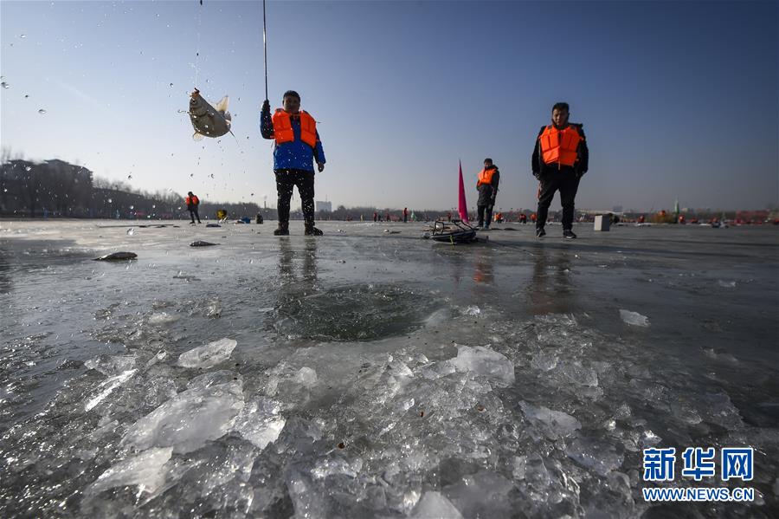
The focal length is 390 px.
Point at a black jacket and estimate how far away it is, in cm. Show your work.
Position in the image: (576, 167)
Edges: (531, 161), (589, 151)
Size in the image = √((589 - 531)² + (161 - 151)²) = 59 px
Actual size ≈ 75.4 cm
Distance = focal length × actual size / size in the image = 390 × 75.4 / 59 = 498.4 cm
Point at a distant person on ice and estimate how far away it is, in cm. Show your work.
Position in the image: (292, 158)
Edges: (287, 90), (306, 234)
Size in the image = √((306 - 287)² + (234 - 90)²) = 145 px
Actual size ≈ 179.9 cm
Distance = focal length × actual size / size in the image = 390 × 179.9 / 145 = 483.9 cm
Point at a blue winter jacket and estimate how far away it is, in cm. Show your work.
Position in the image: (292, 148)
Edges: (260, 120), (313, 168)
Size in the image = √((313 - 260)² + (168 - 120)²) = 72 px
Actual size ≈ 89.5 cm
Distance = focal length × actual size / size in the image = 390 × 89.5 / 72 = 484.8 cm
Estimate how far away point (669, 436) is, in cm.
129.6
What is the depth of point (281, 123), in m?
4.669
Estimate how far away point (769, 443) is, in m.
1.277
